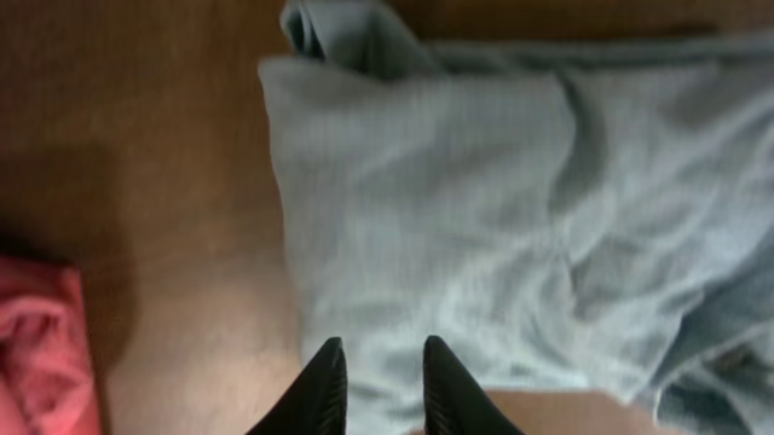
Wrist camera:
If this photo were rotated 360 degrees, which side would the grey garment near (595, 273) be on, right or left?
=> right
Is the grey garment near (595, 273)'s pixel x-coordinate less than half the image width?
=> no
